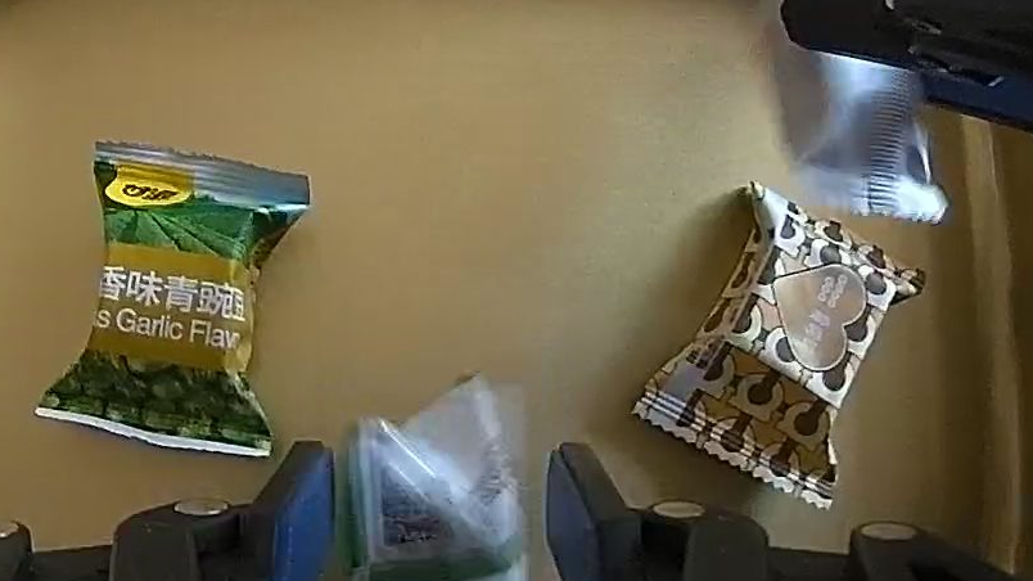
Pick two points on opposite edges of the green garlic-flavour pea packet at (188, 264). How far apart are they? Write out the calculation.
Actual size: about 6.5 cm
Endpoints: (150, 443), (211, 157)
Size in the image = sqrt((211 - 150)^2 + (443 - 157)^2) = 292 px
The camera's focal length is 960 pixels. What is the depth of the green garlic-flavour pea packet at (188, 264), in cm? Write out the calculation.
Depth = focal length * actual size / size in the image = 960 * 6.5 / 292 = 21.4 cm
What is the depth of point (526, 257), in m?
0.23
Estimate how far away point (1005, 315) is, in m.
0.23
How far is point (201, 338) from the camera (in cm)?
19.4
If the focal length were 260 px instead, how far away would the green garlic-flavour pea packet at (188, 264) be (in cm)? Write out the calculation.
Depth = focal length * actual size / size in the image = 260 * 6.5 / 292 = 5.8 cm
